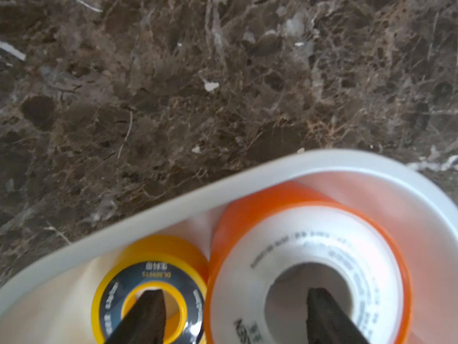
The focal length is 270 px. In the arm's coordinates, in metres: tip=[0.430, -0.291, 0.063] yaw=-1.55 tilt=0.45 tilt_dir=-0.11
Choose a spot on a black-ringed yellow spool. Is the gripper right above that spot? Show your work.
Black-ringed yellow spool: pixel (161, 262)
Where the gripper would land: (234, 301)
Error right in the image: about -0.030 m
Error up in the image: about 0.003 m
Image right, in the arm's axes = (cos(yaw), sin(yaw)) = (cos(-1.55), sin(-1.55)) = (0.021, -1.000)
Image up, in the arm's axes = (-sin(yaw), cos(yaw)) = (1.000, 0.021)
Move = error right * image right + error up * image up = -0.030 * (0.021, -1.000) + 0.003 * (1.000, 0.021) = (0.002, 0.030) m
Target = tip + move = (0.430, -0.291) + (0.002, 0.030) = (0.432, -0.261) m
Distance to move = sqrt(0.002^2 + 0.030^2) = 0.030 m
Lined up (within 0.02 m)? 0.030 >= 0.02, so no
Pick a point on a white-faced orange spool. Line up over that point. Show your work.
White-faced orange spool: pixel (294, 242)
Where the gripper would land: (234, 301)
Error right in the image: about 0.019 m
Error up in the image: about 0.022 m
Image right, in the arm's axes = (cos(yaw), sin(yaw)) = (cos(-1.55), sin(-1.55)) = (0.021, -1.000)
Image up, in the arm's axes = (-sin(yaw), cos(yaw)) = (1.000, 0.021)
Move = error right * image right + error up * image up = 0.019 * (0.021, -1.000) + 0.022 * (1.000, 0.021) = (0.022, -0.019) m
Target = tip + move = (0.430, -0.291) + (0.022, -0.019) = (0.452, -0.310) m
Distance to move = sqrt(0.022^2 + (-0.019)^2) = 0.029 m
Lined up before the move (within 0.02 m)? 0.029 >= 0.02, so no
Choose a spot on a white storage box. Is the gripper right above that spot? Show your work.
White storage box: pixel (28, 343)
Where the gripper would land: (234, 301)
Error right in the image: about -0.069 m
Error up in the image: about -0.012 m
Image right, in the arm's axes = (cos(yaw), sin(yaw)) = (cos(-1.55), sin(-1.55)) = (0.021, -1.000)
Image up, in the arm's axes = (-sin(yaw), cos(yaw)) = (1.000, 0.021)
Move = error right * image right + error up * image up = -0.069 * (0.021, -1.000) + (-0.012) * (1.000, 0.021) = (-0.013, 0.069) m
Target = tip + move = (0.430, -0.291) + (-0.013, 0.069) = (0.417, -0.222) m
Distance to move = sqrt((-0.013)^2 + 0.069^2) = 0.070 m
Lined up (within 0.02 m)? 0.070 >= 0.02, so no
